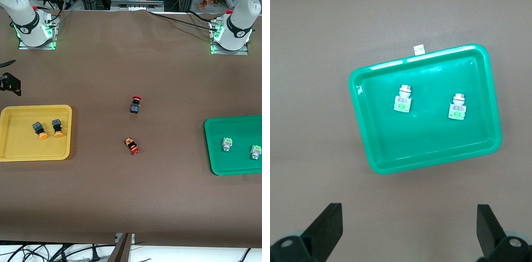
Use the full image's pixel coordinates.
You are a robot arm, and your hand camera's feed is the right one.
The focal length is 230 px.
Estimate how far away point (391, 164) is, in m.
0.577
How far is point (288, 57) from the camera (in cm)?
54.9
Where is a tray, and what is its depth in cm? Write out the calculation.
Position in the image: (429, 138)
Opposite edges: (358, 122), (495, 95)
Apparent span = √((495 − 358)² + (122 − 95)²) = 140 px
Physical span ≈ 33.2 cm
Distance = focal length × physical span ÷ apparent span = 230 × 33.2 ÷ 140 = 54.5 cm
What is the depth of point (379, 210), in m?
0.616
